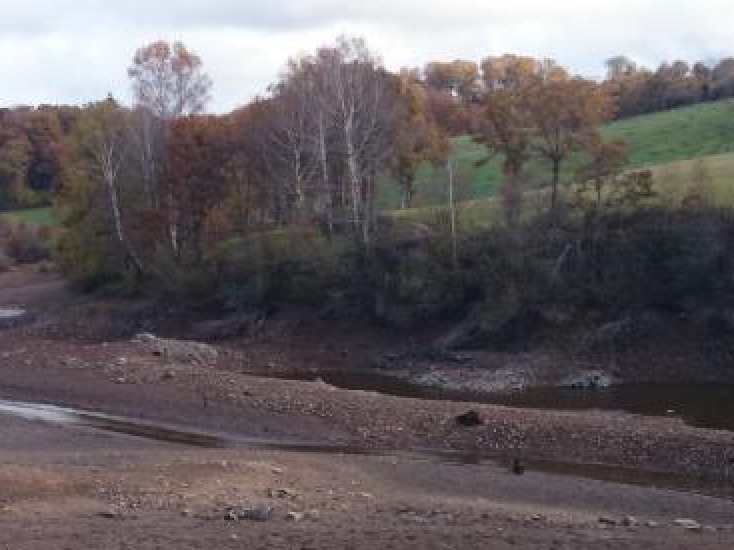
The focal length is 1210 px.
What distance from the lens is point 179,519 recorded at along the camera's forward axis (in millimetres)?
19343

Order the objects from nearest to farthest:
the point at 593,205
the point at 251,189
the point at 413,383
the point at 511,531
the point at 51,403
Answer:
the point at 511,531 → the point at 51,403 → the point at 413,383 → the point at 593,205 → the point at 251,189

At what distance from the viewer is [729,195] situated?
173ft

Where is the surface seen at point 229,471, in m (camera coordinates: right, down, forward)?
(-2.69, 3.84, 23.51)

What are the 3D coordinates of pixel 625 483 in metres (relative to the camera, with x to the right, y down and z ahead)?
(5.10, 4.21, 25.24)

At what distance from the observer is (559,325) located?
45576mm

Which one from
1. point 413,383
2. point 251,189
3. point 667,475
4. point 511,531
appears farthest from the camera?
point 251,189

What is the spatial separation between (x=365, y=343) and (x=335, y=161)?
1382cm

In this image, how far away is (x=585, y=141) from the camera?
2020 inches

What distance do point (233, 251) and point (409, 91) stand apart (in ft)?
57.6

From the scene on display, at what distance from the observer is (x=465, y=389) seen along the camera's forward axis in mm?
39842

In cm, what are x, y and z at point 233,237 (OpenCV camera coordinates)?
(-656, -186, 5925)

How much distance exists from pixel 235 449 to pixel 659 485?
30.8 feet

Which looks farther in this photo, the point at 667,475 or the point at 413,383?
the point at 413,383

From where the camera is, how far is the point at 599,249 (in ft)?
157

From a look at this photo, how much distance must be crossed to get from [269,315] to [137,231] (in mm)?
10229

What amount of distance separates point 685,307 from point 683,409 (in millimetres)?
9758

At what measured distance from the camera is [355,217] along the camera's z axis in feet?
170

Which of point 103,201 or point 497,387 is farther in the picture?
point 103,201

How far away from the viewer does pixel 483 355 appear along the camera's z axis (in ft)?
144

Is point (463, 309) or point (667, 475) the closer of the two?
point (667, 475)

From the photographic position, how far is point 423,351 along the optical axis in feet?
150

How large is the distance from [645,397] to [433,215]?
20018 mm
